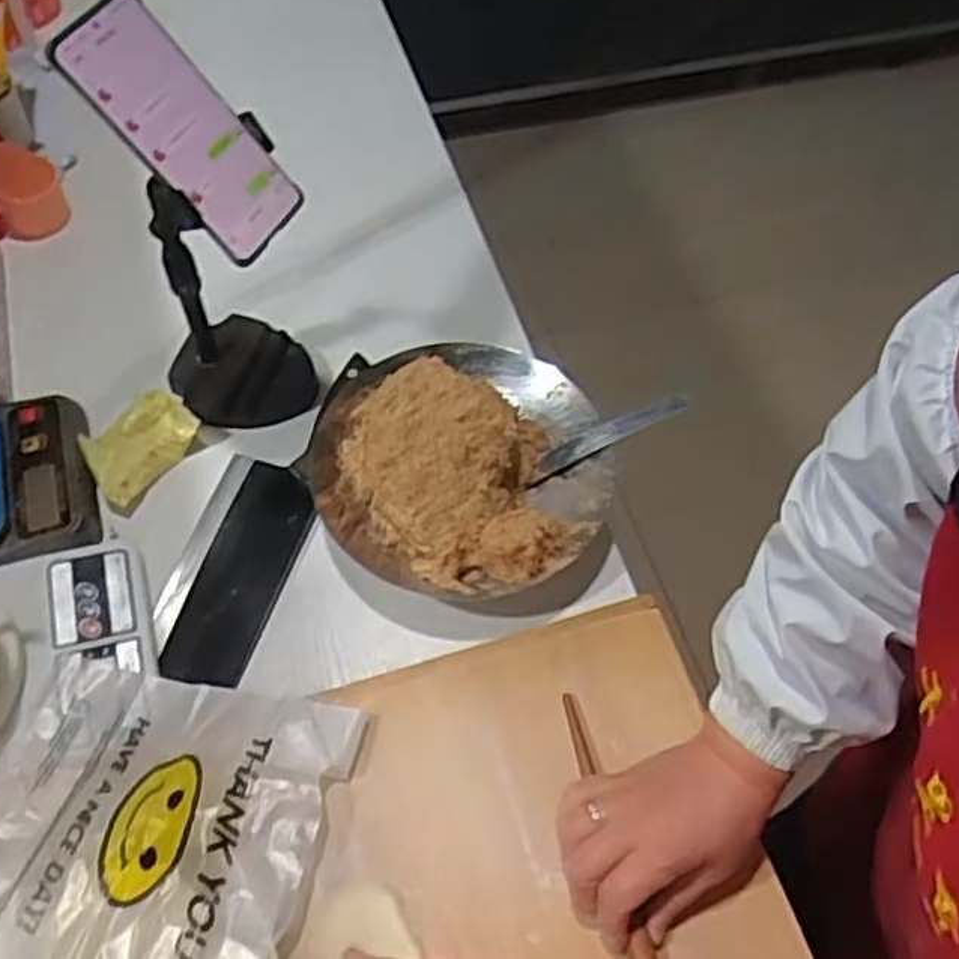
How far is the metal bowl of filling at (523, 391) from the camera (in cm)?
69.9
